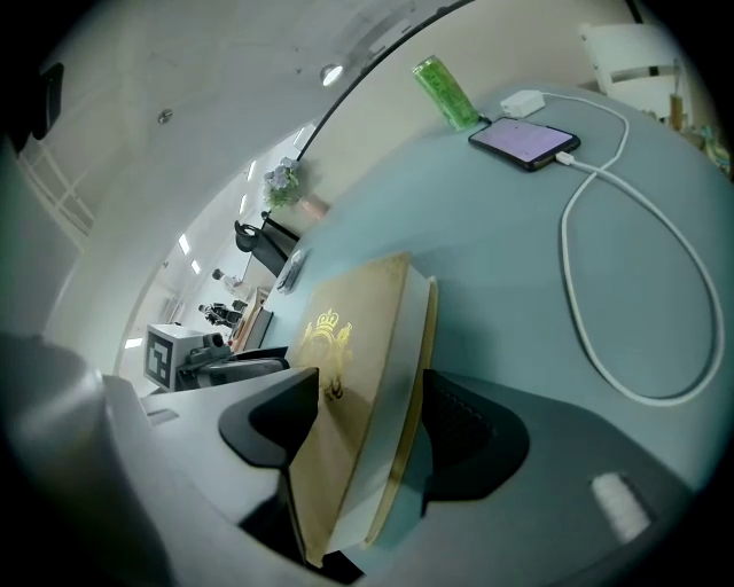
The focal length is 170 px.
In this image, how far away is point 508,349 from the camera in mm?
78

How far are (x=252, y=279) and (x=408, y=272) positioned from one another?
235.8cm

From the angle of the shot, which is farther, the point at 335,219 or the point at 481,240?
the point at 335,219

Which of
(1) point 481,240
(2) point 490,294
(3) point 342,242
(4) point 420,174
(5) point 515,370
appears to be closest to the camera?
(5) point 515,370

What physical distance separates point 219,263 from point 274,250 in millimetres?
5802

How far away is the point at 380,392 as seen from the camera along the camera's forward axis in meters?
0.078

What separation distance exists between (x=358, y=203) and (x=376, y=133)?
0.283 metres

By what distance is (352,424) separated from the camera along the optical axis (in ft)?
0.247

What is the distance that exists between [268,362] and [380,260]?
0.467 ft

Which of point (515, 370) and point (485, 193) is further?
point (485, 193)

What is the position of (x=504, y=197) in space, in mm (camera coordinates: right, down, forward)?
(125, -79, 124)

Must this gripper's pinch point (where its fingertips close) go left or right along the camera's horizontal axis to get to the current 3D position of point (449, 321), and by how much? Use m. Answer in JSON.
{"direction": "right", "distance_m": 0.065}

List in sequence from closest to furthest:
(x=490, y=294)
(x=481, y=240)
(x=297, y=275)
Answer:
(x=490, y=294), (x=481, y=240), (x=297, y=275)

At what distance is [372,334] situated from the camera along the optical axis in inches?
3.82

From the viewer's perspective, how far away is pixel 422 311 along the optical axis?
108 millimetres

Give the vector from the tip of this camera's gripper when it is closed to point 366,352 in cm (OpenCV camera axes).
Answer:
(0.6, -1.3, -1.2)

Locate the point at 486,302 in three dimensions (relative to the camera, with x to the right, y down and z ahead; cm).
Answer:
(8.0, 1.3, 10.2)

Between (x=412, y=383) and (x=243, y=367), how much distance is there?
15.0 centimetres

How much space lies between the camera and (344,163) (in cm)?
57.8

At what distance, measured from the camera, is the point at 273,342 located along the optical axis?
392 millimetres

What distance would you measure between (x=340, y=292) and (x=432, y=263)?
9.0cm

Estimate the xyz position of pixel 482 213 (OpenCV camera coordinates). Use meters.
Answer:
(0.106, -0.065, 0.137)

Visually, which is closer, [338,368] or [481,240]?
[338,368]

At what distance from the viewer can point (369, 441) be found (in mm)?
68

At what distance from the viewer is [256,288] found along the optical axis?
2145 mm

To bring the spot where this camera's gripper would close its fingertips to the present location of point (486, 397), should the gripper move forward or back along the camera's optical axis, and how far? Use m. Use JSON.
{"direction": "back", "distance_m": 0.057}

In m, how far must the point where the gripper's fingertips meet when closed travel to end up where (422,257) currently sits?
0.119
